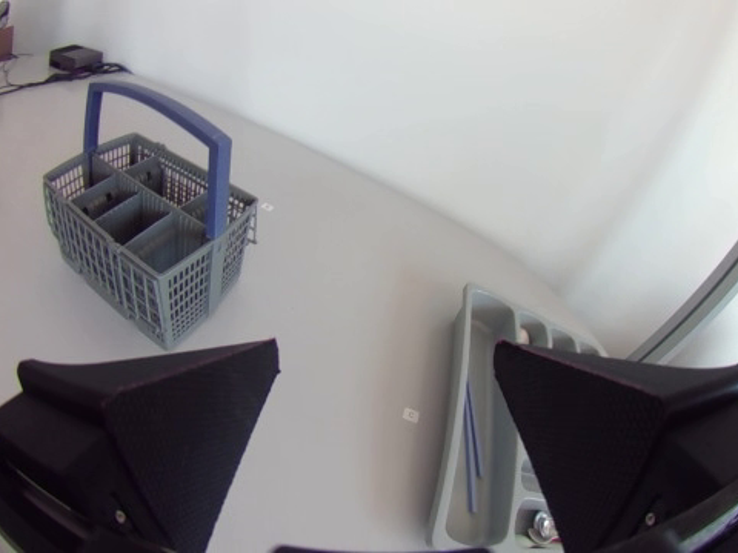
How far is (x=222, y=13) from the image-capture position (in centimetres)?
60.5

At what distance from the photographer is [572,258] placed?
72.3 centimetres

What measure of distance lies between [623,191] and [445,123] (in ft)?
1.379

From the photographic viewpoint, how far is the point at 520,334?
49.0 centimetres

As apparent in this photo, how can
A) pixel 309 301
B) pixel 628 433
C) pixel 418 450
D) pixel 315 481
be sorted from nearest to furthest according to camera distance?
pixel 628 433, pixel 315 481, pixel 418 450, pixel 309 301

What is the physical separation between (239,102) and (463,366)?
2.511 ft

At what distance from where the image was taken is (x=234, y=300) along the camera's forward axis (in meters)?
0.391

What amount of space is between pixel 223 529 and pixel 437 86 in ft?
2.451

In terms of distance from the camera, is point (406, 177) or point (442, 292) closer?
point (442, 292)

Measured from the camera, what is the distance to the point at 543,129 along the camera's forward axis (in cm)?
58.7

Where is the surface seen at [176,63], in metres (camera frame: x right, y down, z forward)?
(-0.535, -0.563, 0.710)

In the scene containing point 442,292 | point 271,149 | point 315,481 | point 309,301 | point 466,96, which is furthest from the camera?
point 271,149

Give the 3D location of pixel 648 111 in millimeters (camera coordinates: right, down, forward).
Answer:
(560, -329, 478)

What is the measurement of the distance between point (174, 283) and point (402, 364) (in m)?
0.276

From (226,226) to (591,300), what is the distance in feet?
2.771

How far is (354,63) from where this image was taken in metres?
0.621

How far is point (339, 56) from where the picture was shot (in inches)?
24.36

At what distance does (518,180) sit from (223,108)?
0.723 metres

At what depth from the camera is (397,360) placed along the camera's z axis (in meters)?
0.420

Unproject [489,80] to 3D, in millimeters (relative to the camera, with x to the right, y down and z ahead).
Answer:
(229, -377, 567)

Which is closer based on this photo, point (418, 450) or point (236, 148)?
point (418, 450)

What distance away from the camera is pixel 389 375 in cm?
40.0

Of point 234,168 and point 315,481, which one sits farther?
point 234,168
